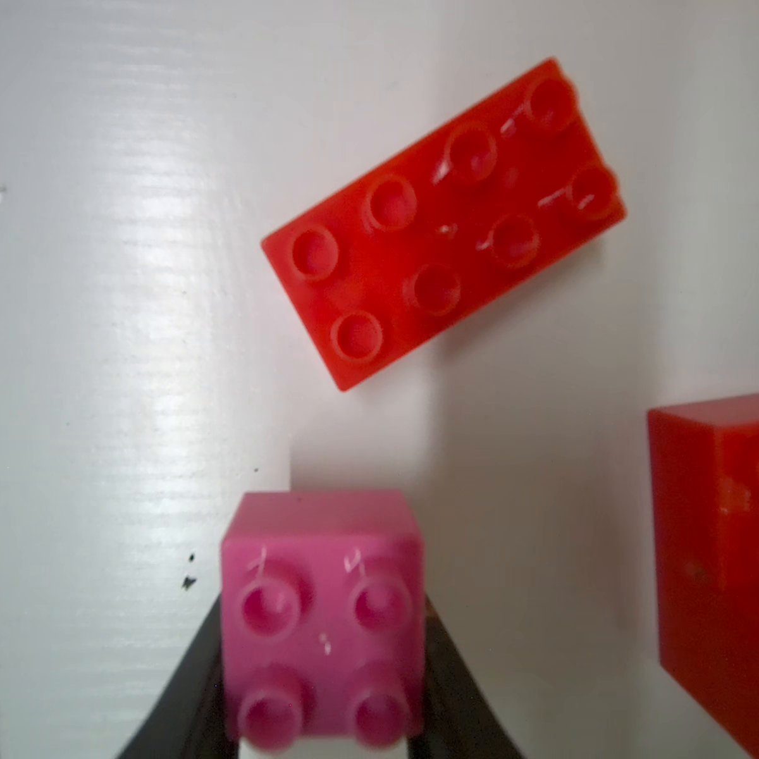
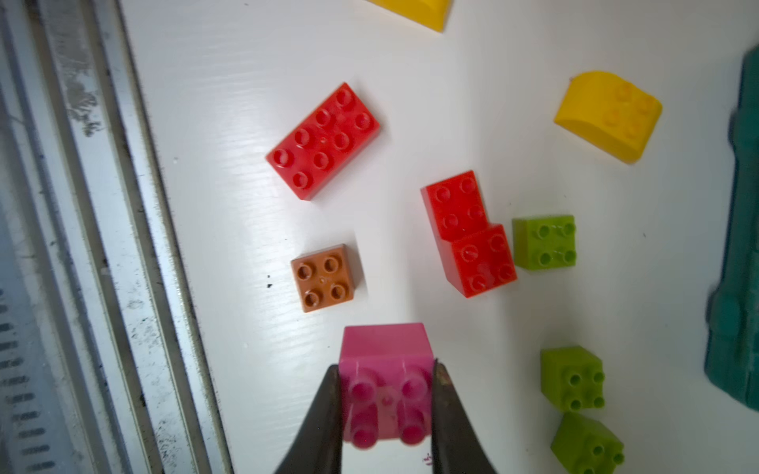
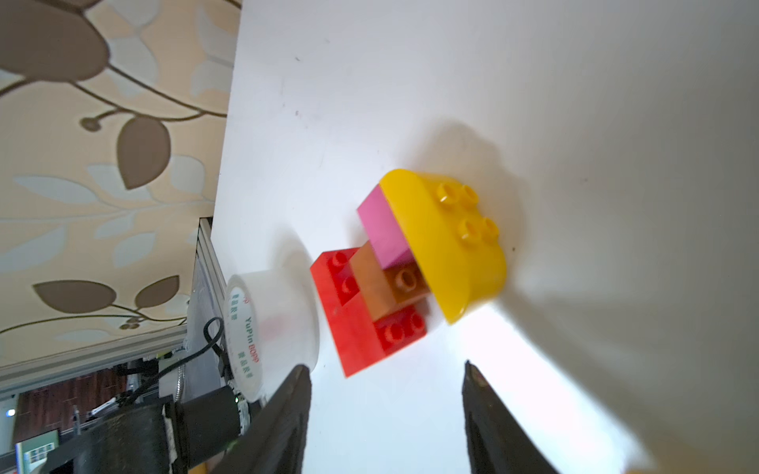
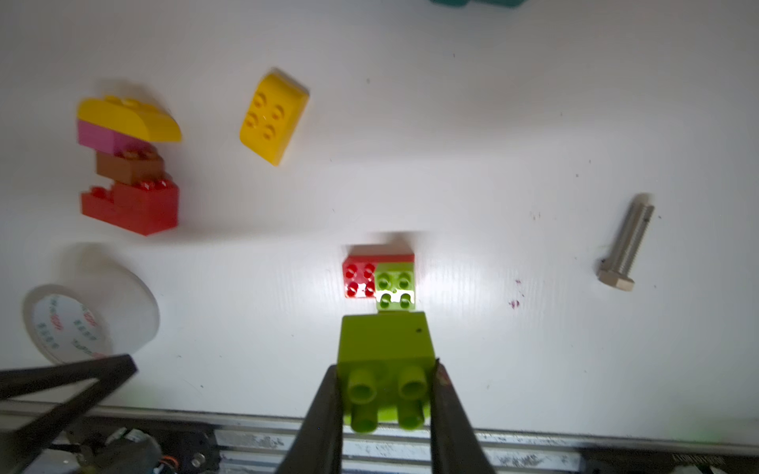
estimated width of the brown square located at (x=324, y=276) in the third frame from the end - 0.033 meters.
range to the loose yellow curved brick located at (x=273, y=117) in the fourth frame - 0.210 meters.
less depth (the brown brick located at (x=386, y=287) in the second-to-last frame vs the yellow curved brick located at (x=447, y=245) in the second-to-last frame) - The yellow curved brick.
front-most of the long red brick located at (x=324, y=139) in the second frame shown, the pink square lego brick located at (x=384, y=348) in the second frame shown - The pink square lego brick.
